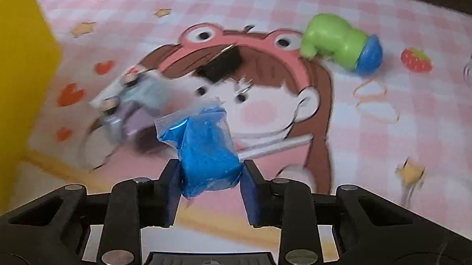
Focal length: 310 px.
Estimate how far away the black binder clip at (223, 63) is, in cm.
28.9
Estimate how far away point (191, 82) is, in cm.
29.0
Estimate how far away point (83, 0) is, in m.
0.45
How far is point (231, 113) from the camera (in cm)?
26.0
